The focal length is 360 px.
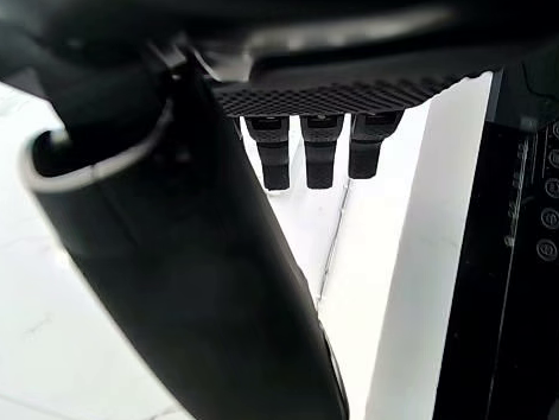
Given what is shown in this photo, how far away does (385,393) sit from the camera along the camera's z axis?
213 mm

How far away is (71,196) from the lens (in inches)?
2.05

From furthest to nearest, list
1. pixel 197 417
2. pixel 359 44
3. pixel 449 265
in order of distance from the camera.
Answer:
pixel 449 265 → pixel 197 417 → pixel 359 44

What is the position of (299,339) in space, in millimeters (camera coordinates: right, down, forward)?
(4, 26, 71)

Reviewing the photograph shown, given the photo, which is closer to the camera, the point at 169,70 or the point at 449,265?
the point at 169,70

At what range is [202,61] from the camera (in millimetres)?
56

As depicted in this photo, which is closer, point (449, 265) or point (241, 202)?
point (241, 202)

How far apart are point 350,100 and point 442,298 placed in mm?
194

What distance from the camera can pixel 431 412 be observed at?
8.51 inches

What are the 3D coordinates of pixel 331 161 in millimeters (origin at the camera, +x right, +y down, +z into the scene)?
(23, -21, 158)

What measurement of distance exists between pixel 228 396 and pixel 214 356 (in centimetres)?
1.1

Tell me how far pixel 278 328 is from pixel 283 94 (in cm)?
4.7

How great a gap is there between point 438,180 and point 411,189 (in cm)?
2.1

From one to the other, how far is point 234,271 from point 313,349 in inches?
1.11

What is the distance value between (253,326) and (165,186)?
0.030 metres

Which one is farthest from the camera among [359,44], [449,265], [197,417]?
[449,265]

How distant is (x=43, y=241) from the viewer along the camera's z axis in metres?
0.771

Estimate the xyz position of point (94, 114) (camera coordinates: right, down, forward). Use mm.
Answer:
(-27, -14, 55)

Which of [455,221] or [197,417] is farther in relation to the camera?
[455,221]

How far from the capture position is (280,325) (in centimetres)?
6.8

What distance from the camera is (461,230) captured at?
0.241 metres

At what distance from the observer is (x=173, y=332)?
0.204ft

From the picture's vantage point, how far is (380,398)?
212 millimetres
